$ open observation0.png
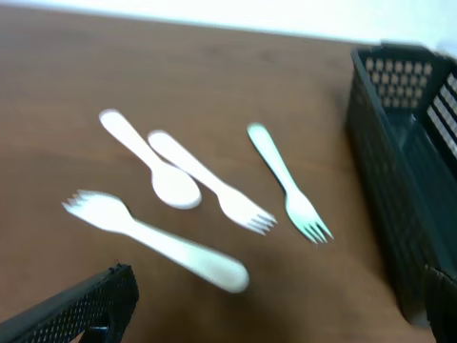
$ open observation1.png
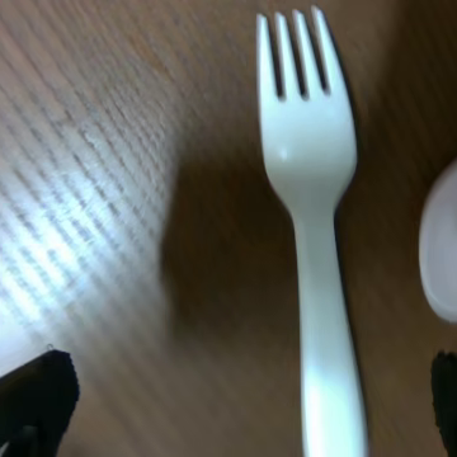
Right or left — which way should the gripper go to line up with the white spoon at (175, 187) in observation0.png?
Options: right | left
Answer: left
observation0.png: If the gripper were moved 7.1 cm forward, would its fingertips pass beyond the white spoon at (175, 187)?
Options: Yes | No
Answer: No
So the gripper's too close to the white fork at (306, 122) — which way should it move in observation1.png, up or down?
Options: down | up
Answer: down
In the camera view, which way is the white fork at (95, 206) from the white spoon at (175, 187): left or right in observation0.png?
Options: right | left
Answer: left
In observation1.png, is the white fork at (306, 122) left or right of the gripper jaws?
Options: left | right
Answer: right
